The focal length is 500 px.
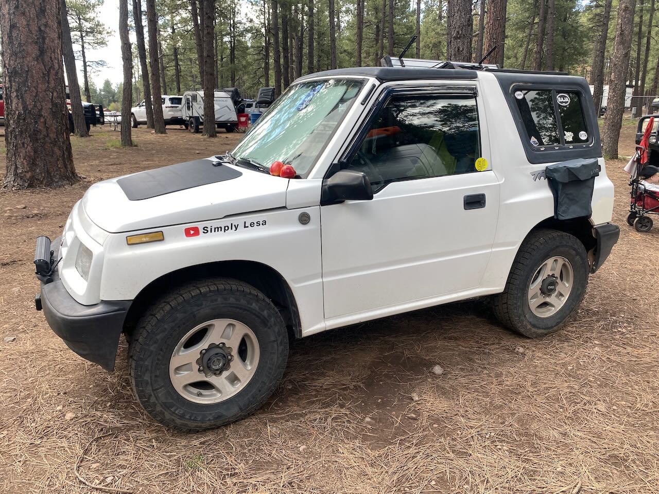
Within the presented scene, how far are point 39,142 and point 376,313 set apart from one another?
770 centimetres

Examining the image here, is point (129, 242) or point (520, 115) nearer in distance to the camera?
point (129, 242)

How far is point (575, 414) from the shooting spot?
3.04m

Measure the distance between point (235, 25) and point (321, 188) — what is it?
42846 mm

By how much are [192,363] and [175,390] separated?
17 cm

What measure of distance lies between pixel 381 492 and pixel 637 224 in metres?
6.55

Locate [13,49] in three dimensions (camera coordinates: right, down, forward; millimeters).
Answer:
(-5144, -3210, 8070)

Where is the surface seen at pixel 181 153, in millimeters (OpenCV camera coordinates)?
(-4827, -3048, 16188)

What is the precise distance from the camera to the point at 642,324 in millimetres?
4305

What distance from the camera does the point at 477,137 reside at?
349 cm

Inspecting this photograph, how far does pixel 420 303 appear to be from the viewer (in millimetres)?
3424

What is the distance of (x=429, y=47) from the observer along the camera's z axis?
4969 cm

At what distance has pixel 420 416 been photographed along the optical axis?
3.03 m

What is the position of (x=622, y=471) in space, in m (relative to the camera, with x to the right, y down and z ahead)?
(1.52, 1.17, 2.58)

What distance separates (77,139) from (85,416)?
19.2m

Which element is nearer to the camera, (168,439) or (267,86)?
(168,439)

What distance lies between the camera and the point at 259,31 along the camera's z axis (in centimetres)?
4025

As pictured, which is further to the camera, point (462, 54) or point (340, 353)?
point (462, 54)

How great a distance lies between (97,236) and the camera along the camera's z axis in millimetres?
2604

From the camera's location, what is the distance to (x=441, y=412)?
306 centimetres

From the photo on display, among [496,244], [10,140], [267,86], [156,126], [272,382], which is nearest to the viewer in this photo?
[272,382]

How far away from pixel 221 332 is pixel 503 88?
2609mm

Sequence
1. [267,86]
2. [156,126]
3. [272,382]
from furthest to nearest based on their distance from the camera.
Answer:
[267,86] > [156,126] > [272,382]
